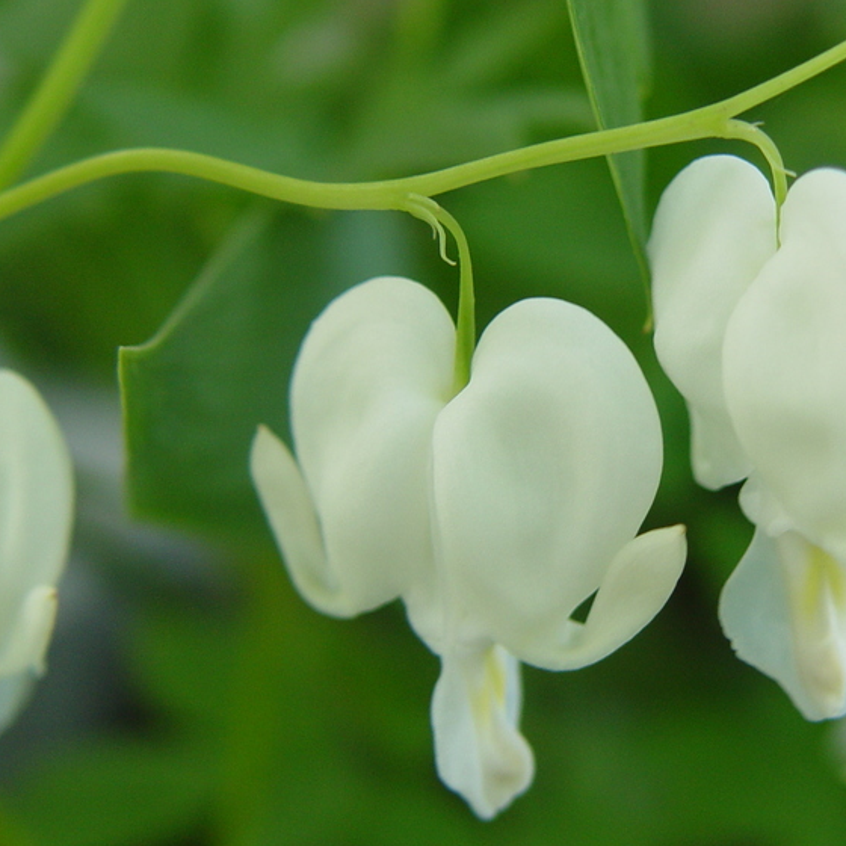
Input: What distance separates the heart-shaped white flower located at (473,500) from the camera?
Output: The camera is 106mm from the heart-shaped white flower located at (473,500).
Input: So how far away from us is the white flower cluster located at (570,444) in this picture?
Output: Depth: 107mm.
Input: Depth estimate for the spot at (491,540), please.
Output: 106mm.
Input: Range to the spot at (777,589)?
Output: Somewhere near 110mm.
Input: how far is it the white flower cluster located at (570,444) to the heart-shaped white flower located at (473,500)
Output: Just about 5mm.
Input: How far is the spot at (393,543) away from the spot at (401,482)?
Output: Close to 3mm.
